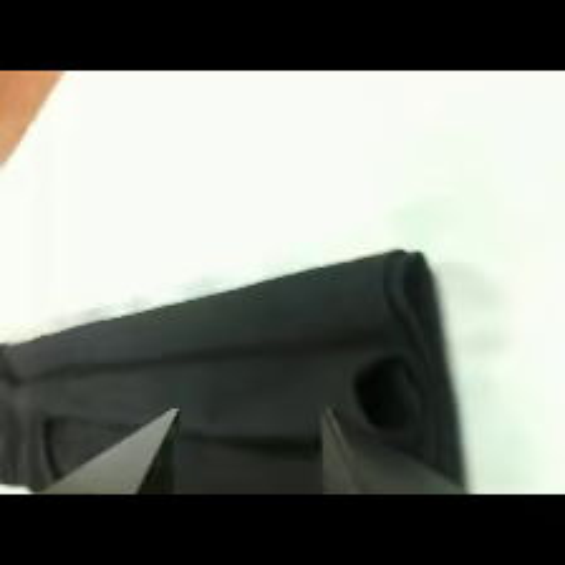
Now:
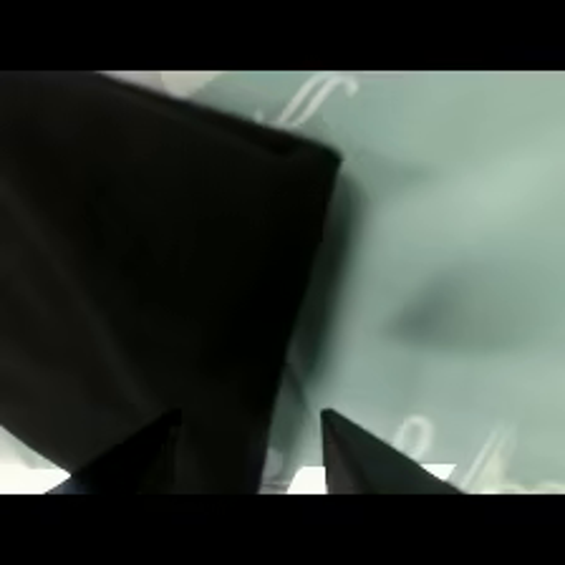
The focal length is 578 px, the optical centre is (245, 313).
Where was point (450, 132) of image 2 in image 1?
out of view
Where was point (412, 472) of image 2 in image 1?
on the gripper
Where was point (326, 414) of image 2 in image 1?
on the gripper
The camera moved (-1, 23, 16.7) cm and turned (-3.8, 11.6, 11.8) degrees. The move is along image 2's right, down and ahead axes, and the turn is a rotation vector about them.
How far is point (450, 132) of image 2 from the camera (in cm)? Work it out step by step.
Same point in image 1: out of view, so can't triangulate
Estimated depth ≈ 14.3 cm
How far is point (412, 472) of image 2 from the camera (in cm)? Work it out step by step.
Same point in image 1: it moves with the camera, so can't triangulate
Estimated depth ≈ 14.2 cm
